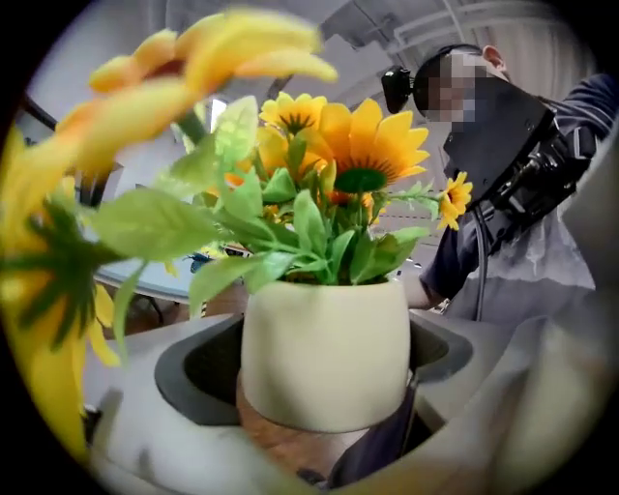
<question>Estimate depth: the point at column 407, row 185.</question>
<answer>2660 millimeters</answer>
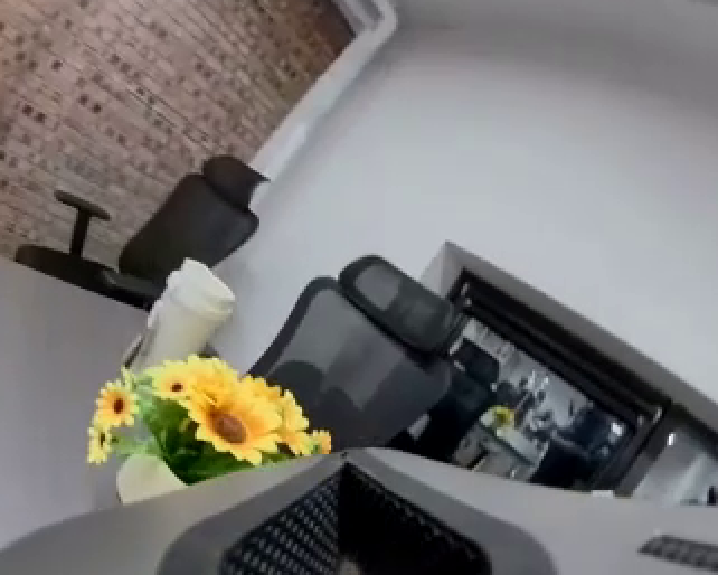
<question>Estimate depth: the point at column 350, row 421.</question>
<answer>855 millimeters</answer>
